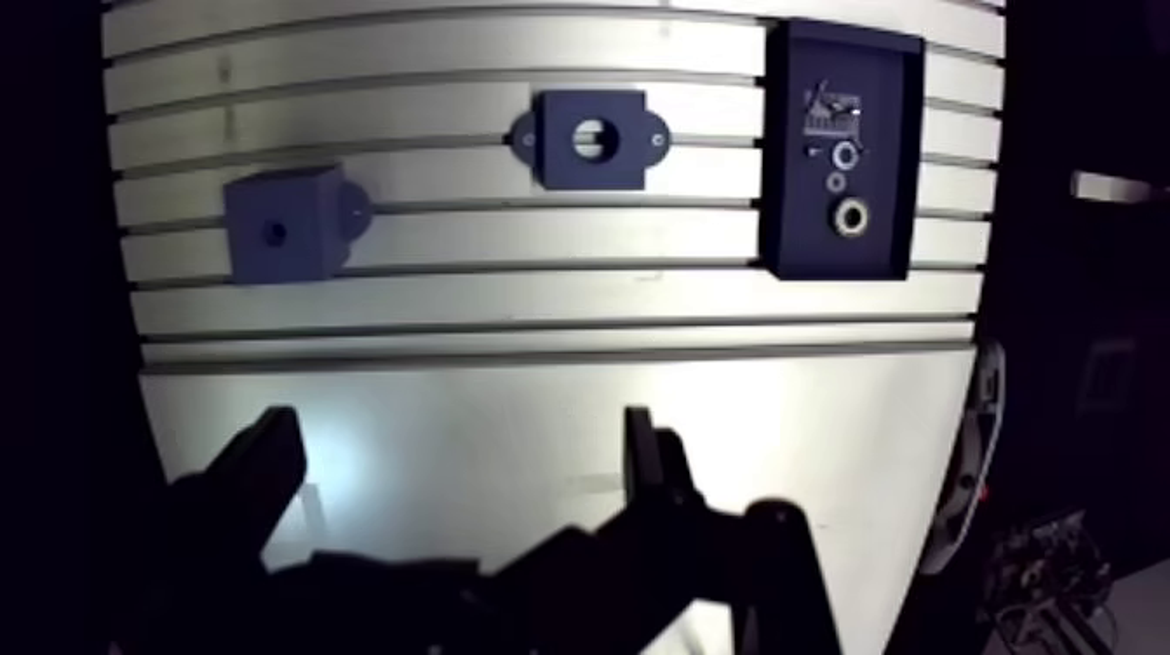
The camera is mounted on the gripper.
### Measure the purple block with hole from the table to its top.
Roughly 2.8 in.

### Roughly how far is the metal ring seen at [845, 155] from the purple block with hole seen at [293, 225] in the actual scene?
Roughly 16.9 in.

